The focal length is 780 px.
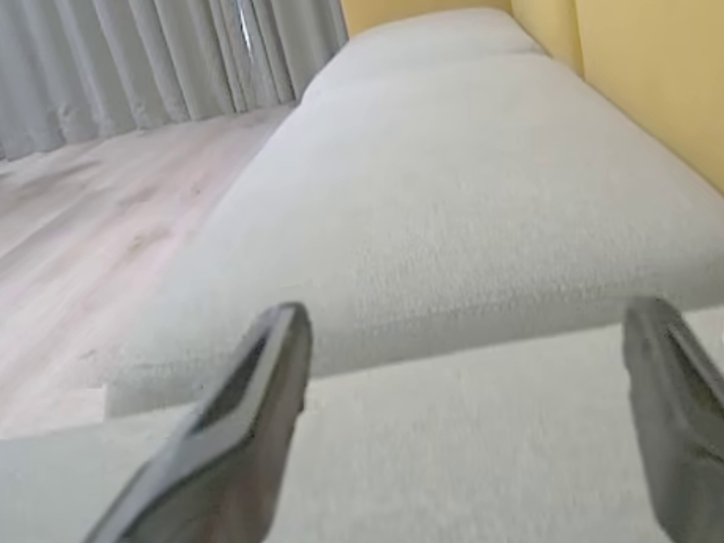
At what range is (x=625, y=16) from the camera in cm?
106.4

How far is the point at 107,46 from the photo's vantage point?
3.673 meters

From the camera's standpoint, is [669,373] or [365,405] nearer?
[669,373]

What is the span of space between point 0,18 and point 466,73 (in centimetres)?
302.7

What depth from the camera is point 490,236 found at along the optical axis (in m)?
0.625

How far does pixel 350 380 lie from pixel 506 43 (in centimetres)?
138.6

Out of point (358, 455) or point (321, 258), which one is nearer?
point (358, 455)

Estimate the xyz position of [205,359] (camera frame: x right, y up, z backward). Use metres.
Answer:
(-0.115, -0.066, -0.598)

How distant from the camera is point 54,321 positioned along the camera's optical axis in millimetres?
1703

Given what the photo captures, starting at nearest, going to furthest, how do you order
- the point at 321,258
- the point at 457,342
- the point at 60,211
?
the point at 457,342 → the point at 321,258 → the point at 60,211

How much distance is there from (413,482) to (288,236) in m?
0.418

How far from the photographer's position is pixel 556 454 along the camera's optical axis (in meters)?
0.320

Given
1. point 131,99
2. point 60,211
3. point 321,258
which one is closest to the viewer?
point 321,258

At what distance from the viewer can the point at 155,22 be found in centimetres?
361.6

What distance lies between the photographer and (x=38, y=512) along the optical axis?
37.7 centimetres

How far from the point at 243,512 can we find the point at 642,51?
103.6 cm

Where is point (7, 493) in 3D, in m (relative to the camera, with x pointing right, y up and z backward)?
(-0.173, -0.110, -0.405)

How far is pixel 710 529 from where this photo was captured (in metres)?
0.076

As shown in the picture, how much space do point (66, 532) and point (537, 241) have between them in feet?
1.288

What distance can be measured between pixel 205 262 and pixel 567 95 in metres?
0.570

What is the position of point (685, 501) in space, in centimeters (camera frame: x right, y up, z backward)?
(3.5, -2.5, -8.0)

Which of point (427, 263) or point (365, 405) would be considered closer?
point (365, 405)

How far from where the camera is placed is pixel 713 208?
0.620 meters
